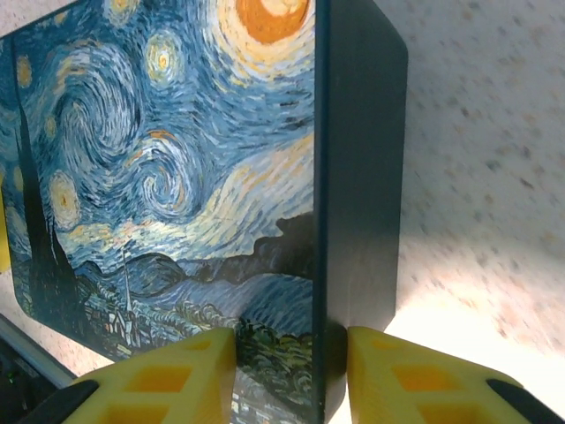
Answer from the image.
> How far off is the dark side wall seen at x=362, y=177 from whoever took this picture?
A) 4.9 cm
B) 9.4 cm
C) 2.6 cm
B
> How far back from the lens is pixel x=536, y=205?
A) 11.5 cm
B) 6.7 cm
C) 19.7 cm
A
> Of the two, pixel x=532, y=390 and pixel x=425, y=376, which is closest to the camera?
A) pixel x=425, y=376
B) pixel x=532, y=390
A
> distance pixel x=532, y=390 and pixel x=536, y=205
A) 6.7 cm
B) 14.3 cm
A
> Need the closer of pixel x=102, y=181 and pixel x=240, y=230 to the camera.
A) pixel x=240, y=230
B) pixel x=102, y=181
A
